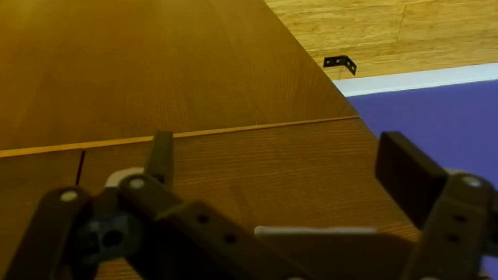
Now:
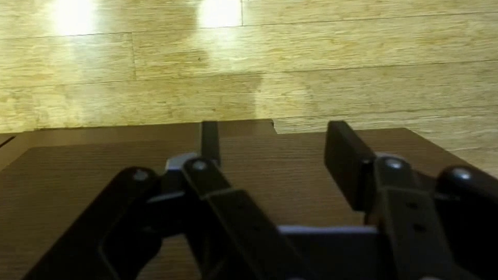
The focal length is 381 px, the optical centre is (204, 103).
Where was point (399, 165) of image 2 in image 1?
on the gripper
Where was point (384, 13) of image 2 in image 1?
out of view
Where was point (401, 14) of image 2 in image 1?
out of view
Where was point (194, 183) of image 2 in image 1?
on the gripper
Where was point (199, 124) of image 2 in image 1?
out of view
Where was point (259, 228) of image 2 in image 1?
on the gripper
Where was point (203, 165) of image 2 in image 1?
on the gripper
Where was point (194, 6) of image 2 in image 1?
out of view
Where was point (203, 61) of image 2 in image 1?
out of view
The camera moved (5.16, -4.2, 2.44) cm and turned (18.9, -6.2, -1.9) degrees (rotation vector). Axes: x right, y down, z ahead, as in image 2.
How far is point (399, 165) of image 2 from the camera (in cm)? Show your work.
In image 1: it moves with the camera, so can't triangulate
Estimated depth ≈ 12.5 cm
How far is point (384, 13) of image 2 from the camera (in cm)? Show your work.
In image 1: out of view, so can't triangulate
Estimated depth ≈ 110.1 cm
